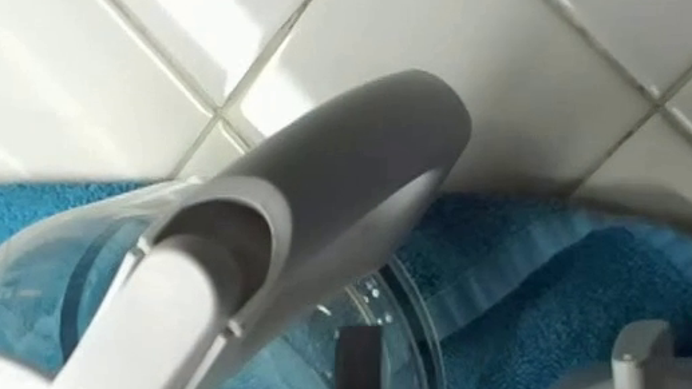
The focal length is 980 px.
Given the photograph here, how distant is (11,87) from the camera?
1.359 ft

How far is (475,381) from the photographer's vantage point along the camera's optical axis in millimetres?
328

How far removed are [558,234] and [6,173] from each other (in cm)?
24.3

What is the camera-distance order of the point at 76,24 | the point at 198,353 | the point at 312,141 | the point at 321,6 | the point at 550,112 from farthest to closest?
1. the point at 76,24
2. the point at 321,6
3. the point at 550,112
4. the point at 312,141
5. the point at 198,353

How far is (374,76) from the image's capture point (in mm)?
343

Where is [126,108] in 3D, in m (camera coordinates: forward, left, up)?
(0.391, 0.086, 0.033)

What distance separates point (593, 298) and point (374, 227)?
9.3 centimetres

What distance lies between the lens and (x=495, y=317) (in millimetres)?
331

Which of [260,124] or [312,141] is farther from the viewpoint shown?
[260,124]

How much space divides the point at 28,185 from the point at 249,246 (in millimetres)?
224

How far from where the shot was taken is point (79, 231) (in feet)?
0.922

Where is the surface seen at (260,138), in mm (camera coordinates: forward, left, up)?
(367, 31, 20)

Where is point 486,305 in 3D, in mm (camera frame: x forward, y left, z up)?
(317, -46, -36)

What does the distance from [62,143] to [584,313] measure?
0.222m

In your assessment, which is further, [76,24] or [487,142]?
[76,24]

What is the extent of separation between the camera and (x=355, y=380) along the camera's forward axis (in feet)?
0.457

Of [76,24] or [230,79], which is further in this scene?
[76,24]

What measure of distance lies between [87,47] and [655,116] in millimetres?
220

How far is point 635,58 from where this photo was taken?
0.997ft

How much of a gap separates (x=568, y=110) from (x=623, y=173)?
0.027 meters

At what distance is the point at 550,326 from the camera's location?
312 millimetres

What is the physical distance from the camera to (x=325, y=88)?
13.88 inches

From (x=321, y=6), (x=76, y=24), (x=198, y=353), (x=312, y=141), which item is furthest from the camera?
(x=76, y=24)
